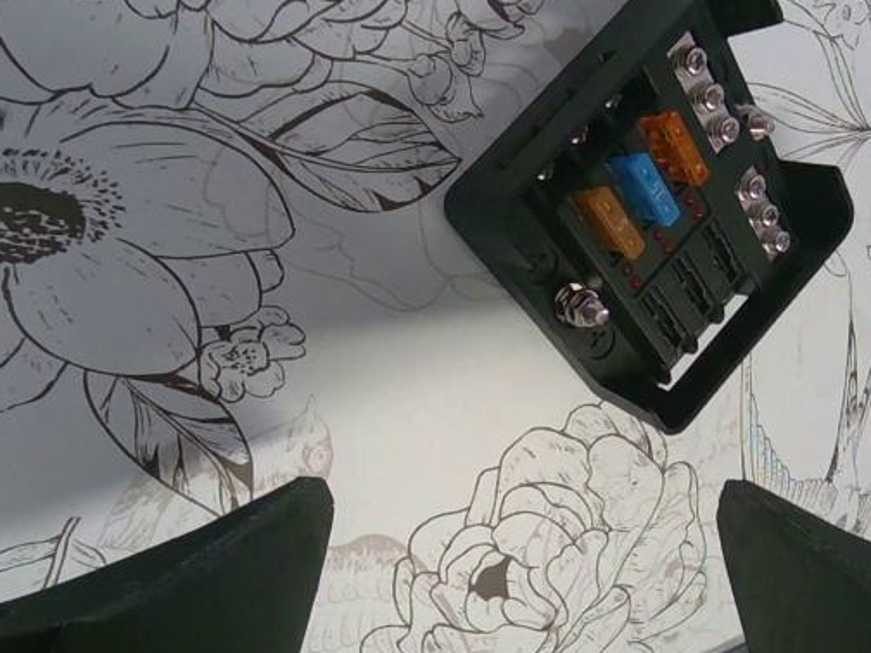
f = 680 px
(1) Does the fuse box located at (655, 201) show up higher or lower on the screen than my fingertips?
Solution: Higher.
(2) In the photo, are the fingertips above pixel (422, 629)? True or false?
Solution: True.
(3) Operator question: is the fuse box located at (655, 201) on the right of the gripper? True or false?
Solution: True.
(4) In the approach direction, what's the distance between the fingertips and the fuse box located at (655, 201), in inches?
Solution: 2.2 in.
